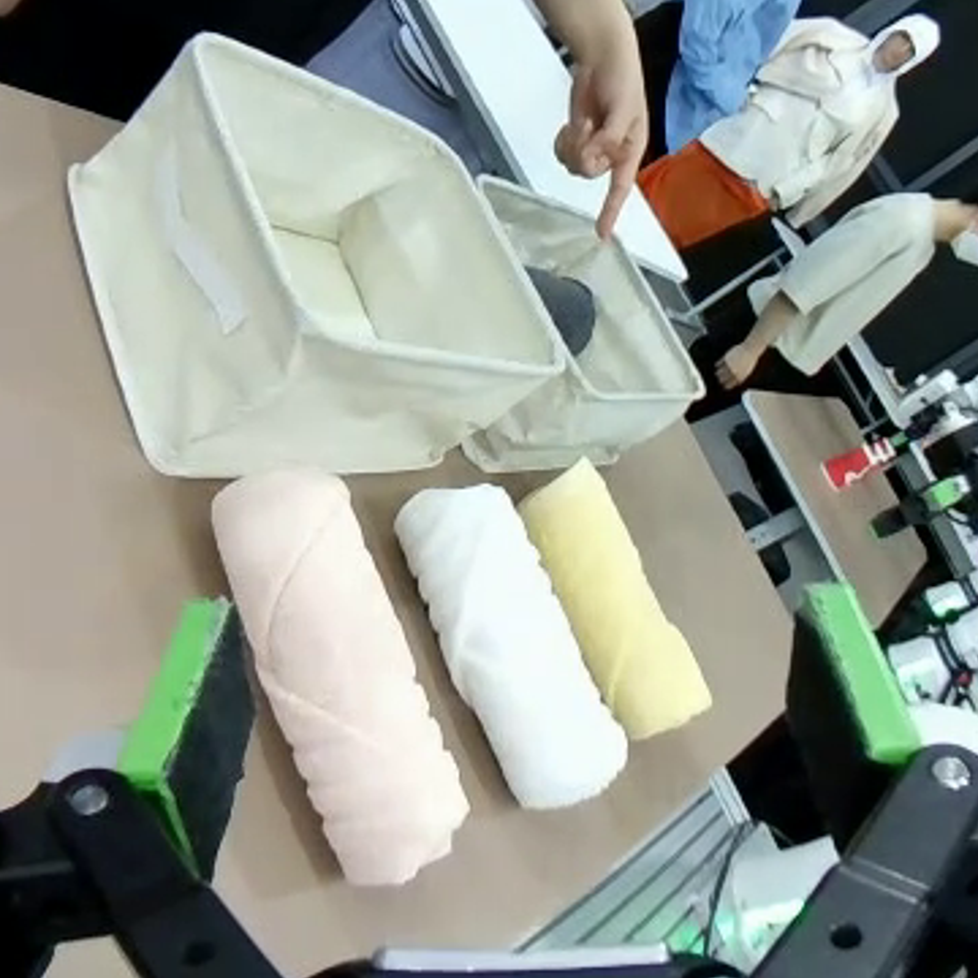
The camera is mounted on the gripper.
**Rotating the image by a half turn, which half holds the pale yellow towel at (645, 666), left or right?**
left

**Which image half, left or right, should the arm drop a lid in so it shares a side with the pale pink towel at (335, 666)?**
left

